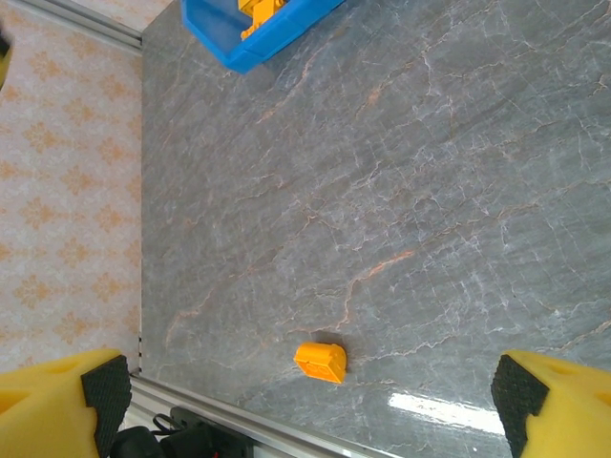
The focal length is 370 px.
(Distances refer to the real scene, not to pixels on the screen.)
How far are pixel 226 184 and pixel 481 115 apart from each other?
1.185 feet

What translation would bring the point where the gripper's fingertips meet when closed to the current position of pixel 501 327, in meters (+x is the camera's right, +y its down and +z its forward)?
(0.154, 0.047, 0.205)

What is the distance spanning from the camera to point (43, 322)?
0.671m

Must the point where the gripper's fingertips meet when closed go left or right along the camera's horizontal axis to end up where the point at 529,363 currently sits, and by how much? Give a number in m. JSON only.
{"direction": "right", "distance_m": 0.048}

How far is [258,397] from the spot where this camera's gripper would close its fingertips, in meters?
0.440

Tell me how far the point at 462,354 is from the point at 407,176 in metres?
0.168

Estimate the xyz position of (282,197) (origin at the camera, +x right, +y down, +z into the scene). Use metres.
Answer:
(-0.035, -0.035, 0.474)

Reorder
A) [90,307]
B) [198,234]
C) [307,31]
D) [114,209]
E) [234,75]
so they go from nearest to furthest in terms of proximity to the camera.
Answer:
[307,31]
[234,75]
[198,234]
[90,307]
[114,209]

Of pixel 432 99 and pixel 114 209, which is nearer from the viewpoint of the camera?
pixel 432 99

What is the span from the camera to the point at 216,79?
587mm

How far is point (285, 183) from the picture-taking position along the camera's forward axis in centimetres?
47.0

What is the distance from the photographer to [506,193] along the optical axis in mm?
301

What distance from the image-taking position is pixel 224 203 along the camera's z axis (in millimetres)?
554

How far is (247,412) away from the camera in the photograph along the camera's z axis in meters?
0.497

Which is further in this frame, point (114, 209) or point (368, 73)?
point (114, 209)

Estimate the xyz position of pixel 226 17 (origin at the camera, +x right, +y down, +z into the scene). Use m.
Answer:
(-0.108, -0.273, 0.484)

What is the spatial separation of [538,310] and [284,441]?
0.331 m

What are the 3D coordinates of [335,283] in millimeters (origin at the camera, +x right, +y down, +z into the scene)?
(29, 64, 411)

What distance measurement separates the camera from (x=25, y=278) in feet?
2.158

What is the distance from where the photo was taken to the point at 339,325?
1.329ft

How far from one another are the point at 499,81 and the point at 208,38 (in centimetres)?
33.4

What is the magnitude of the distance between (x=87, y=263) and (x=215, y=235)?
348 mm

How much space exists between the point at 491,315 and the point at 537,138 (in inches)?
5.70

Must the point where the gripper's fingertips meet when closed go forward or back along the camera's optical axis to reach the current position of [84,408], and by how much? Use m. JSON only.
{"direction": "back", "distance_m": 0.017}

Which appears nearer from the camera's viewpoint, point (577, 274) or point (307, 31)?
point (577, 274)

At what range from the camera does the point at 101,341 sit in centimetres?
74.2

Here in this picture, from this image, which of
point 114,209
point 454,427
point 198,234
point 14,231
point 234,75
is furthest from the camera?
point 114,209
